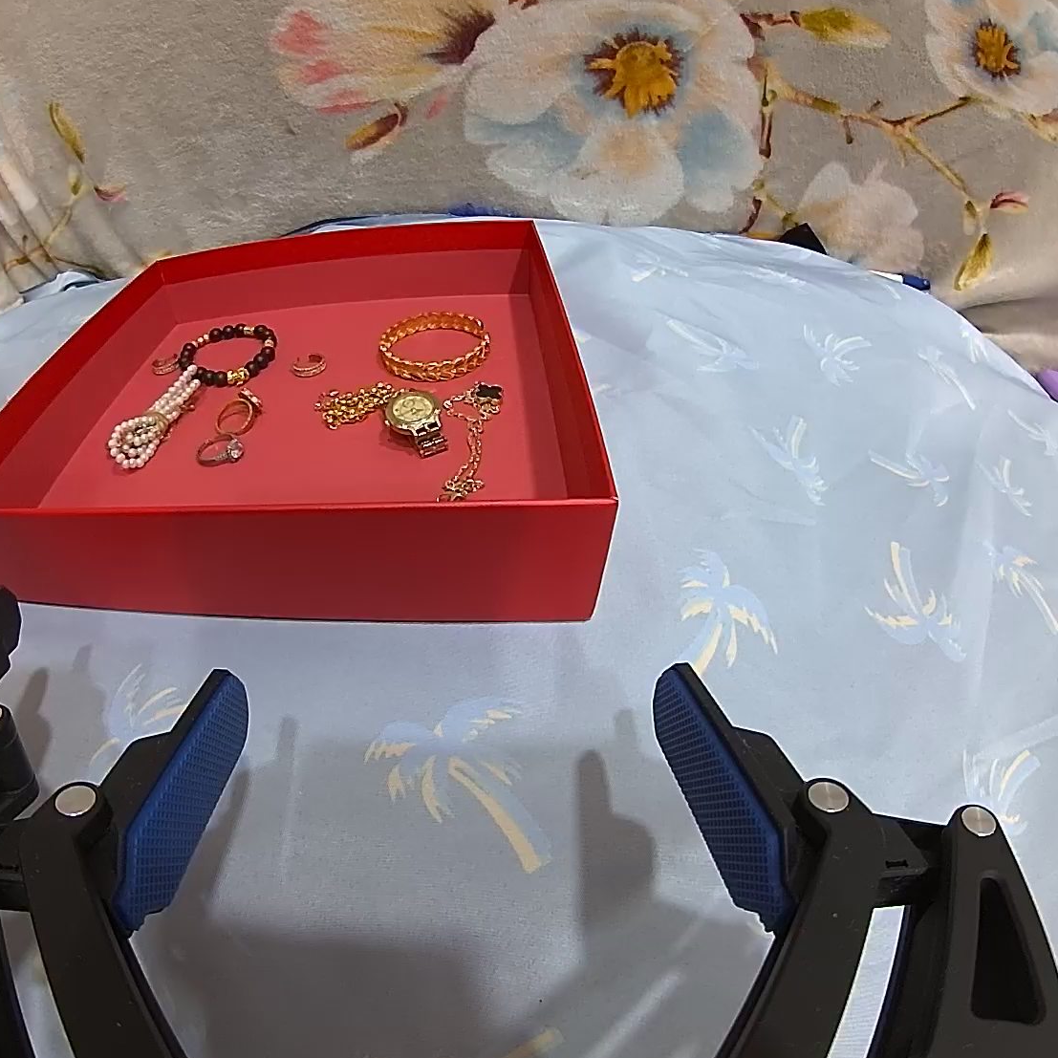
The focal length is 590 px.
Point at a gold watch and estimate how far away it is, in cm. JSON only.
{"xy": [412, 412], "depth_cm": 23.4}
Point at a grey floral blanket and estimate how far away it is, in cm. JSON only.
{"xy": [507, 50], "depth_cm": 31.6}
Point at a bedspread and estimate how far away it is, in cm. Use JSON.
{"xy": [455, 896], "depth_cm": 11.6}
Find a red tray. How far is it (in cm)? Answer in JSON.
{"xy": [322, 524], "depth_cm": 14.7}
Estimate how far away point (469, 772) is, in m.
0.141
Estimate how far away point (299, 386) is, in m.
0.279
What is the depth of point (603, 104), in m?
0.337
